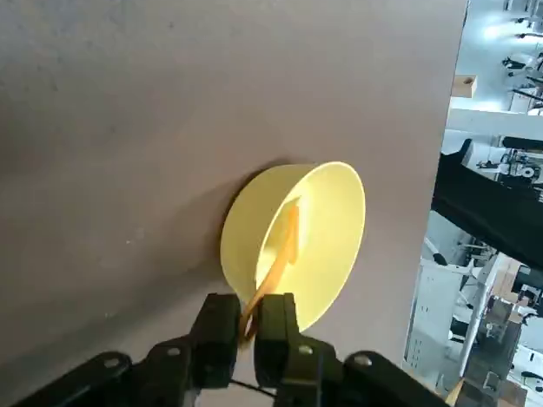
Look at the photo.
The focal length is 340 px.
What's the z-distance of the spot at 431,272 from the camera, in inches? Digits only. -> 89.5
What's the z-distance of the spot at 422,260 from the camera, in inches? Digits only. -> 89.4
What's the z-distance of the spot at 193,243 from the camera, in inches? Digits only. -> 7.8
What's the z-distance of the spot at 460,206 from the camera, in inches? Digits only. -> 34.8
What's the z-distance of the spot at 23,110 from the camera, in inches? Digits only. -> 4.8
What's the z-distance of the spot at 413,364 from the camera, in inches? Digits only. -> 101.2
